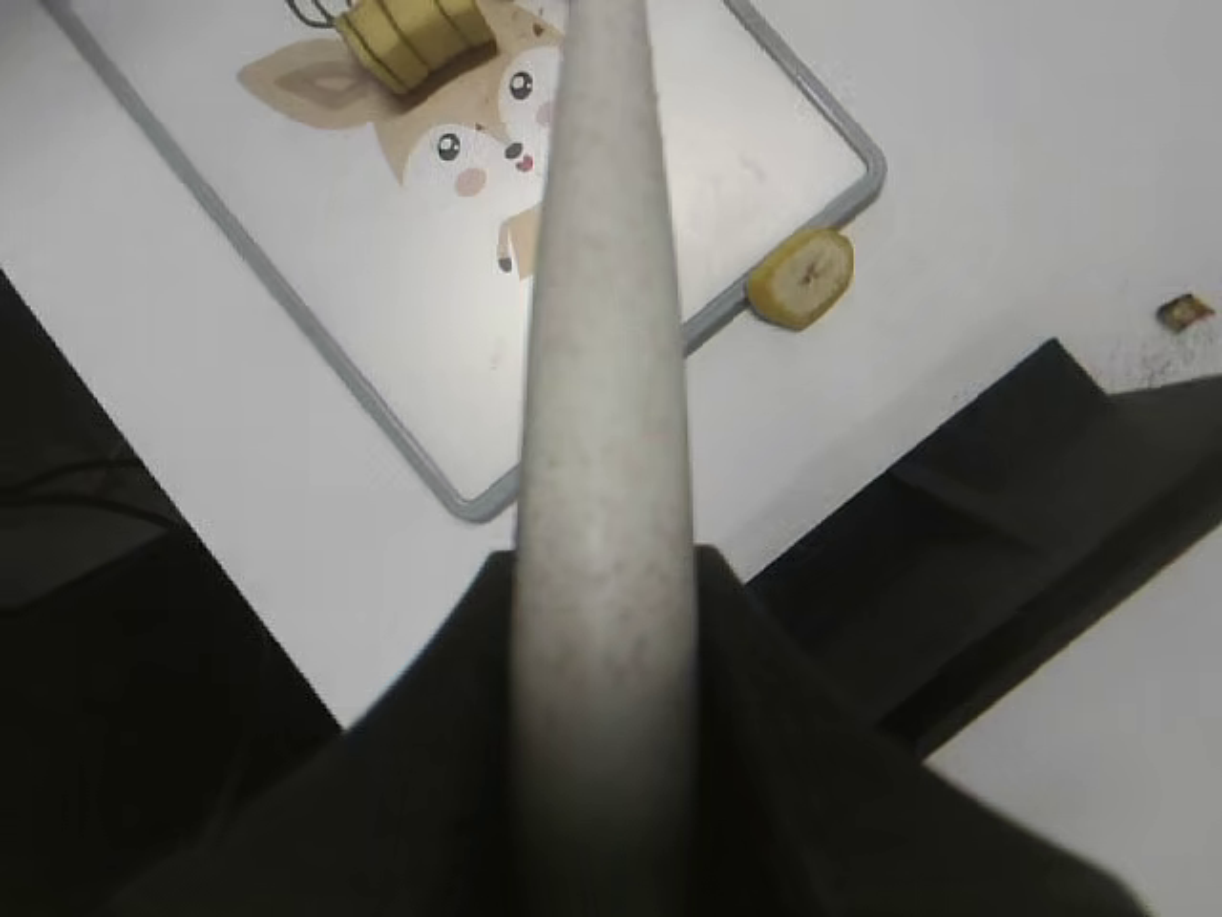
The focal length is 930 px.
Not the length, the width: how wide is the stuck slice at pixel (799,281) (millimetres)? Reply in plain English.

The stuck slice at pixel (799,281) measures 43mm across.

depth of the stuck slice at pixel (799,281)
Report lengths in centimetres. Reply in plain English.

Along the camera's viewing axis, the stuck slice at pixel (799,281) is 36.4cm out.

